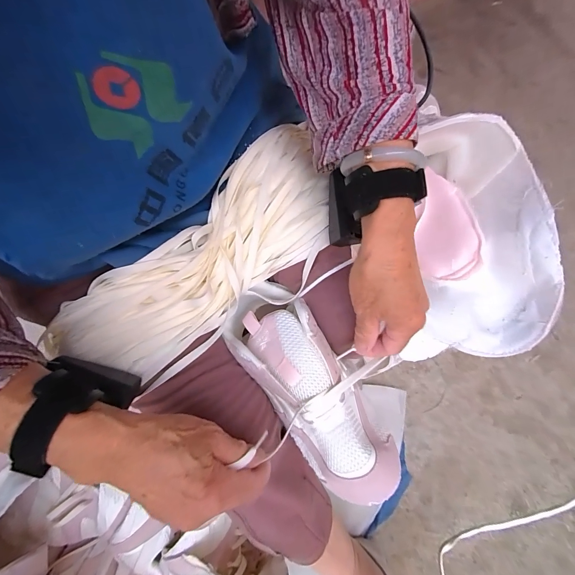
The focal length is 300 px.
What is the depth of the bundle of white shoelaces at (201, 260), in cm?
30.6
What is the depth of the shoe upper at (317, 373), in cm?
31.6
